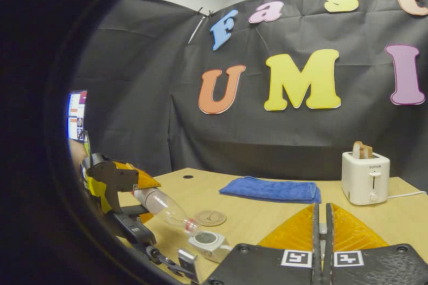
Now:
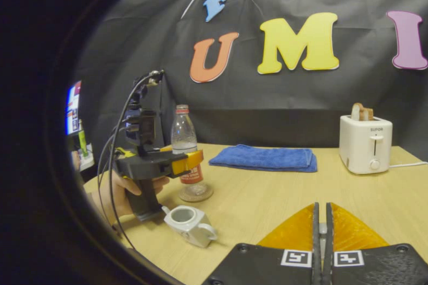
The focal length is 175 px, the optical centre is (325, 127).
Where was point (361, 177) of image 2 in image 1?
[361, 208]
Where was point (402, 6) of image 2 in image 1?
[400, 37]
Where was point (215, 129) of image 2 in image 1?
[224, 160]
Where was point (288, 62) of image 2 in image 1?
[293, 100]
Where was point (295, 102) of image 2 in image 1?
[301, 138]
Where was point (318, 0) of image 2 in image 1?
[321, 35]
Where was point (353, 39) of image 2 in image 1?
[354, 76]
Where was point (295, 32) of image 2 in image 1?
[300, 70]
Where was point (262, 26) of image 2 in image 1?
[267, 61]
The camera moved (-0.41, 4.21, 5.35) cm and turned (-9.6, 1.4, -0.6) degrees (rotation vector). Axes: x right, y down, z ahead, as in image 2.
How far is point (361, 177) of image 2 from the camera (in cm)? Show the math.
Match in image 1: (361, 208)
Lens distortion: too large to triangulate
Depth: about 45.7 cm
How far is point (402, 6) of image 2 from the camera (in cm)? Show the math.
Match in image 1: (400, 37)
Lens distortion: too large to triangulate
Depth: about 54.8 cm
